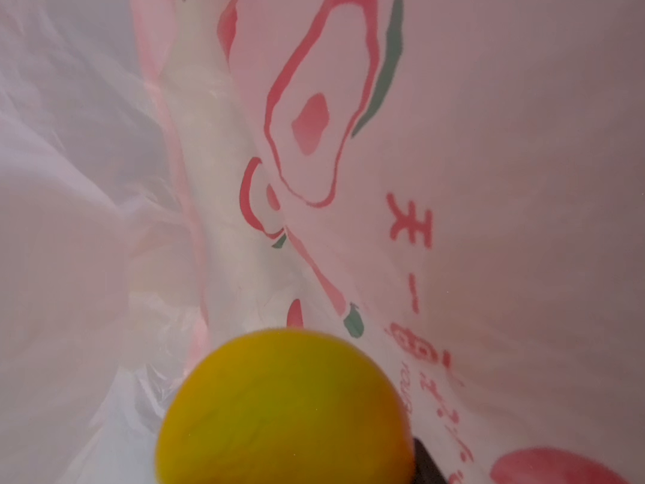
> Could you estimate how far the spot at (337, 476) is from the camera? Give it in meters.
around 0.066 meters
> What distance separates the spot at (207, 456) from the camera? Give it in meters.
around 0.064 meters
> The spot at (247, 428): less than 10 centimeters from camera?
yes
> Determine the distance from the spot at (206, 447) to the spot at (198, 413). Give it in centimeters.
around 0.5 centimeters
